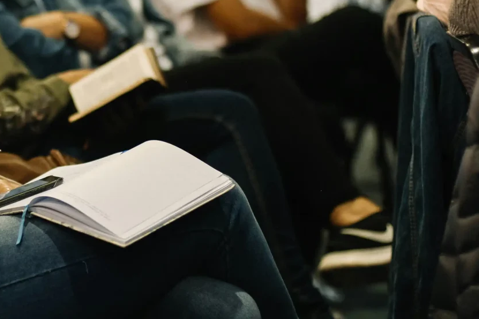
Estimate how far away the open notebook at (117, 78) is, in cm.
450.7
